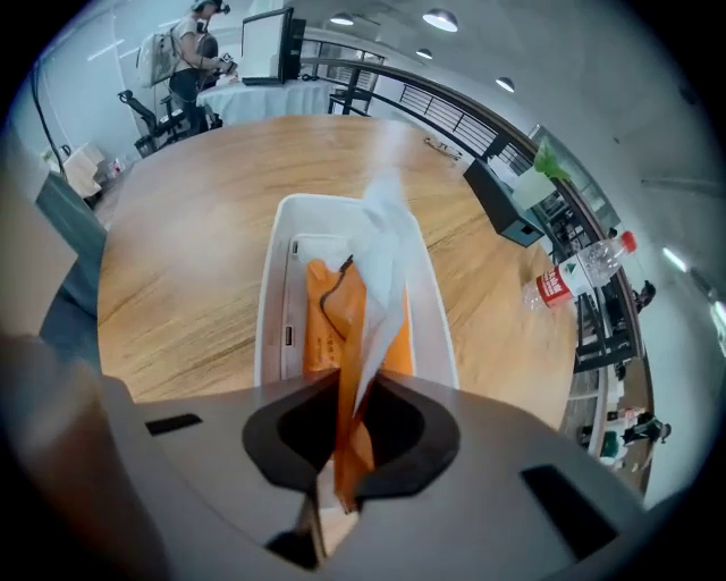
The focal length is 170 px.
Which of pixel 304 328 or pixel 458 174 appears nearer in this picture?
pixel 304 328

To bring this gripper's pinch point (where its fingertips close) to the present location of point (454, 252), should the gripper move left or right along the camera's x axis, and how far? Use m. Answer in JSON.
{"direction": "right", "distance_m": 0.156}

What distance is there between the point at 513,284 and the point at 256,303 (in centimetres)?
41.2

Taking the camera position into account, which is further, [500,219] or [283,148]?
[500,219]

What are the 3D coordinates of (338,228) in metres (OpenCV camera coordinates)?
(-0.022, -0.060, 0.173)

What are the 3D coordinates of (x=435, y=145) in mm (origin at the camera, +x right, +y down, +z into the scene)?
(268, -505, 483)

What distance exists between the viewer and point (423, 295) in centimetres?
14.8

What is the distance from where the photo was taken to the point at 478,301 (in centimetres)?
22.1

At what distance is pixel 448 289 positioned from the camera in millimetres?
214

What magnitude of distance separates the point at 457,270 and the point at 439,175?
30.0 cm

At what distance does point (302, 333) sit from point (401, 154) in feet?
1.513

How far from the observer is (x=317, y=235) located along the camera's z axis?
6.91 inches

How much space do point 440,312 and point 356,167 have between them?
0.297m

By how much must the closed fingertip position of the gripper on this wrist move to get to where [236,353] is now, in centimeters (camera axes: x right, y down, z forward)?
(-10.1, 0.6, 1.9)

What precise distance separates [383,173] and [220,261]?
310mm

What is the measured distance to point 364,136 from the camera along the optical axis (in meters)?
0.368

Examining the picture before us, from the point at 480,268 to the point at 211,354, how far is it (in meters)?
0.372

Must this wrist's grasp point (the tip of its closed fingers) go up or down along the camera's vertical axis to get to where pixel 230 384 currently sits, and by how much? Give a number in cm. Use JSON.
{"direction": "down", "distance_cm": 3.0}

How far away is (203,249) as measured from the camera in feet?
0.502

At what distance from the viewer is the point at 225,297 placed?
14.1cm

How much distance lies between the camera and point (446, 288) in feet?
0.699

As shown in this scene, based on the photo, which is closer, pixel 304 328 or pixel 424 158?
pixel 304 328

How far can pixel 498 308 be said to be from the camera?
228 mm

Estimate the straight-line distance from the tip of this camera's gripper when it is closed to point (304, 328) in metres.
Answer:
0.057

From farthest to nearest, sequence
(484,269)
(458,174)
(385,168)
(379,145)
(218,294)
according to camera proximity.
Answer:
(458,174), (379,145), (385,168), (484,269), (218,294)

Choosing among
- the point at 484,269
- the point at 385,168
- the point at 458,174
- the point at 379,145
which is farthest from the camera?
the point at 458,174

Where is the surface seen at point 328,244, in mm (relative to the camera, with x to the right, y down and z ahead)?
(-34, -45, 178)
